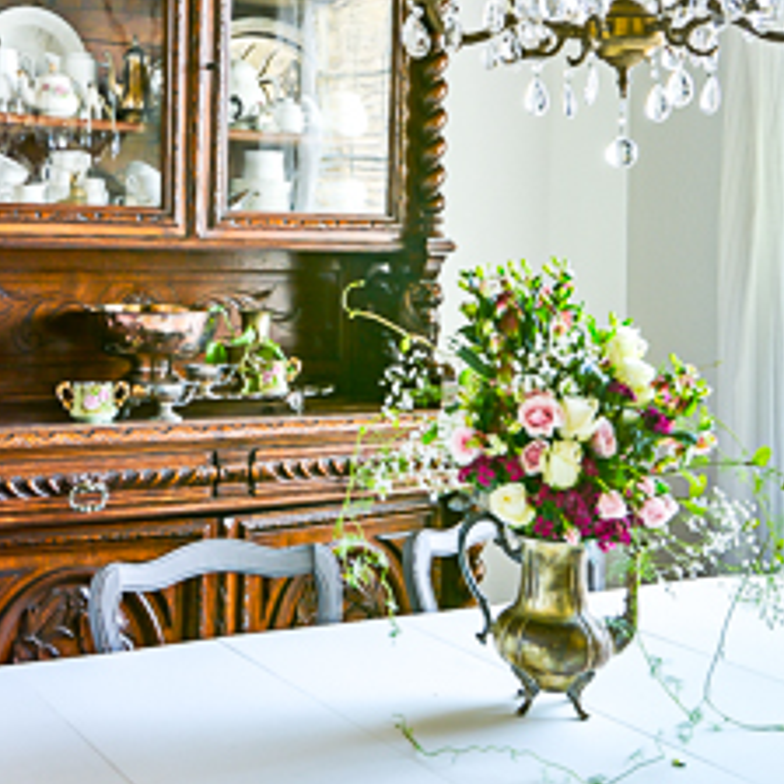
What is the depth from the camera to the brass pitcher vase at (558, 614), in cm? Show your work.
Edge pixels: (470, 512), (585, 719)
Real span across the line of sight ≈ 30.8 cm
Span in pixels = √((585 − 470)² + (719 − 512)²) = 237 px
Focal length ≈ 1370 px
Distance from the camera = focal length × real span / span in pixels = 1370 × 30.8 / 237 = 178.0 cm
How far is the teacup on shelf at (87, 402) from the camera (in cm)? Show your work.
Edge pixels: (55, 392), (129, 392)
Real span across the line of sight ≈ 15.4 cm
Span in pixels = 129 − 55 = 74 px
Distance from the camera = focal length × real span / span in pixels = 1370 × 15.4 / 74 = 285.1 cm
